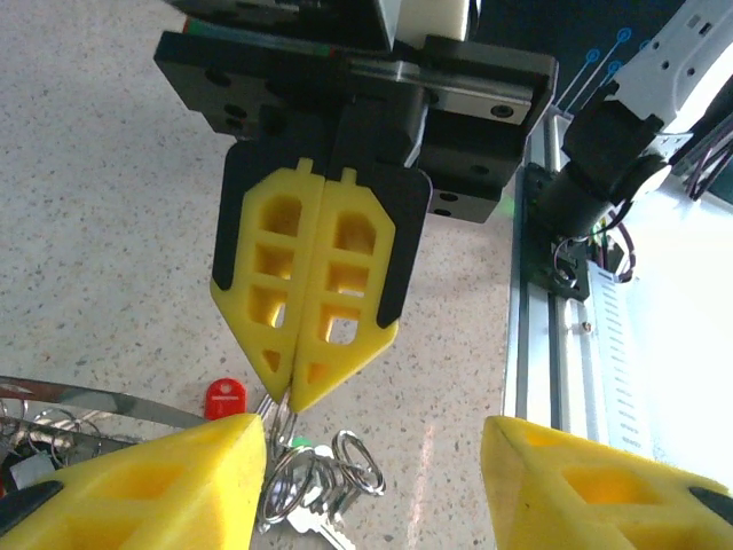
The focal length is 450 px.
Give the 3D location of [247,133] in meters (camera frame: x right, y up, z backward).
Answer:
(-0.038, 0.045, -0.141)

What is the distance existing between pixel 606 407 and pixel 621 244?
23.6 centimetres

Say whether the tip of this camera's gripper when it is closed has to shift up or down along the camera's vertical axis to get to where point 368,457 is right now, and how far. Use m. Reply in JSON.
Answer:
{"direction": "down", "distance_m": 0.071}

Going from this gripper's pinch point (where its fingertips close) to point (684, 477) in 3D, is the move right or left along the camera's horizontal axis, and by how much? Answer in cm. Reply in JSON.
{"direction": "right", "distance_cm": 4.6}

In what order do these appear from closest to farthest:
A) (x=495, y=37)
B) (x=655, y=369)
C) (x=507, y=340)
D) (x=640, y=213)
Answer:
(x=507, y=340) → (x=655, y=369) → (x=640, y=213) → (x=495, y=37)

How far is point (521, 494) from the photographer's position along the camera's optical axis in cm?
7.1

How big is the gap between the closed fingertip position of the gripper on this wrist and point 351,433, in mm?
184

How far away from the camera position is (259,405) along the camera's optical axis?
0.261 m

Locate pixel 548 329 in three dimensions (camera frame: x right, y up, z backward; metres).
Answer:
(0.157, -0.048, -0.385)

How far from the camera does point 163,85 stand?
408 millimetres

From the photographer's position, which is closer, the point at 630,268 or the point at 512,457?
the point at 512,457

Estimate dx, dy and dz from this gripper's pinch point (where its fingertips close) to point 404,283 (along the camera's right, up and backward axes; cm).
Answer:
(0.8, 3.2, -1.7)

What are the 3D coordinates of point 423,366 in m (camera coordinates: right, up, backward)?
(0.040, -0.065, -0.317)

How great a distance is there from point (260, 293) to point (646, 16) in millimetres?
702

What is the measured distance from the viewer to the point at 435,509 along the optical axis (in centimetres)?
25.9

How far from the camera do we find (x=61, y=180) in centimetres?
30.7

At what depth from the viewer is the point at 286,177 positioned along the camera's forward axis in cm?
10.9

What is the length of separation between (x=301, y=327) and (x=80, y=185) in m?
0.280

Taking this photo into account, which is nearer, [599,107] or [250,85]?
[250,85]

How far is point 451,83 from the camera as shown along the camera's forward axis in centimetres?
11.2

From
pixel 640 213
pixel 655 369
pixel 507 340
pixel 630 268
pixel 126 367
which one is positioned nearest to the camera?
pixel 126 367

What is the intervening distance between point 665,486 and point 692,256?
2.033 feet

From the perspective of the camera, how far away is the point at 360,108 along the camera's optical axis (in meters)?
0.107

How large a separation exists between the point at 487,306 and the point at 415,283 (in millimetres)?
66

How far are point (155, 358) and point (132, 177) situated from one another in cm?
15.2

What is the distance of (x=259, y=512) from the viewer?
0.726 feet

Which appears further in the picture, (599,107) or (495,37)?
(495,37)
